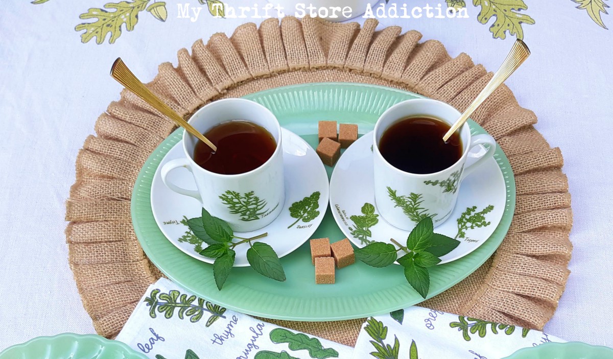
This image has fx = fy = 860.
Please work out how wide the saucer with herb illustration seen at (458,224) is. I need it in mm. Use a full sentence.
The real-world width of the saucer with herb illustration seen at (458,224) is close to 146 mm.
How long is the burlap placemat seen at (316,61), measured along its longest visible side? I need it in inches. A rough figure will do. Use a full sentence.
The estimated length of the burlap placemat seen at (316,61) is 16 in.
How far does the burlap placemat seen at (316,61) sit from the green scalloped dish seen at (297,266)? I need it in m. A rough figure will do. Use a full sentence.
The segment joining the green scalloped dish seen at (297,266) and the burlap placemat seen at (316,61) has a length of 0.20 m.
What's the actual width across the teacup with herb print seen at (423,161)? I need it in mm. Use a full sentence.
The width of the teacup with herb print seen at (423,161) is 74 mm.
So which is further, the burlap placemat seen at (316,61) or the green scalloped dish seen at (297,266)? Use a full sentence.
As for the burlap placemat seen at (316,61) and the green scalloped dish seen at (297,266), the farther away is the burlap placemat.
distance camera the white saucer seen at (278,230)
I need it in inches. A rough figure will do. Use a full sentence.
The white saucer seen at (278,230) has a depth from the camera of 27 in.
